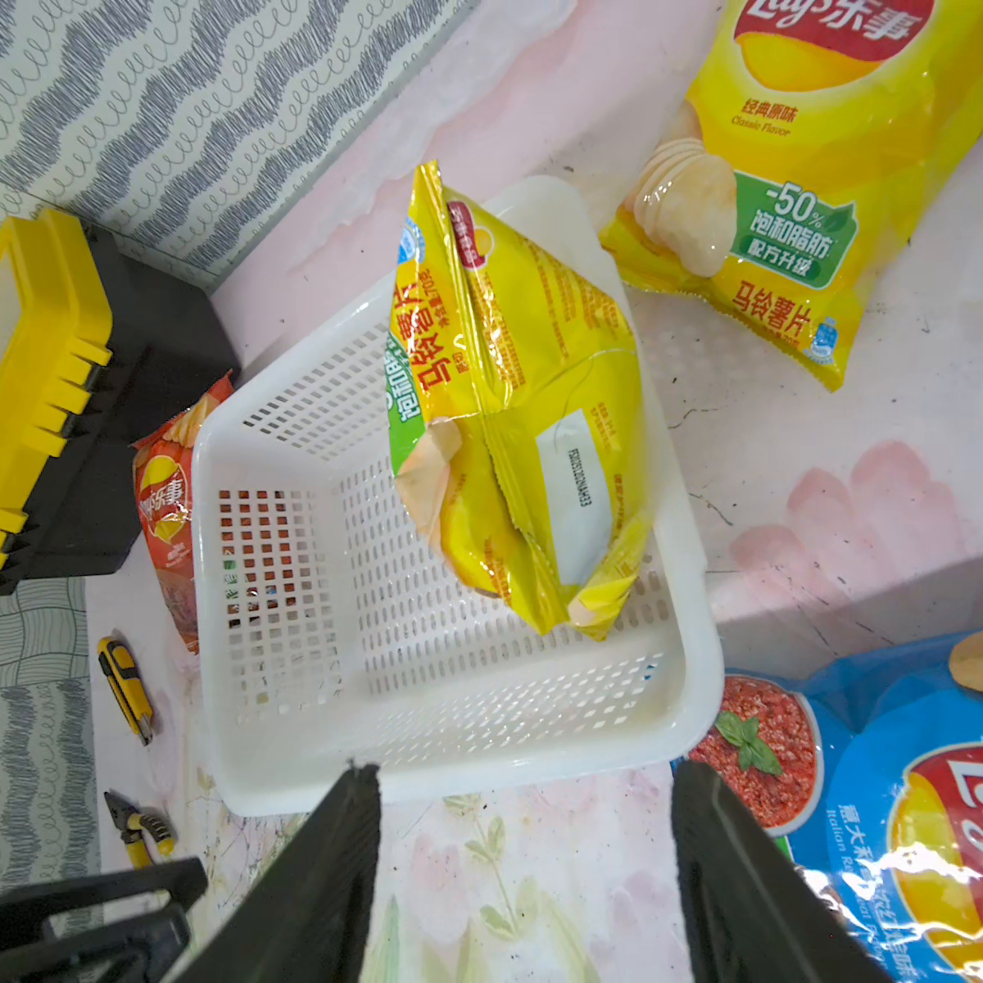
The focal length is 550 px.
Are the jaws nearer the white perforated plastic basket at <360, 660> or the yellow glossy chip bag at <841, 104>?
yellow glossy chip bag
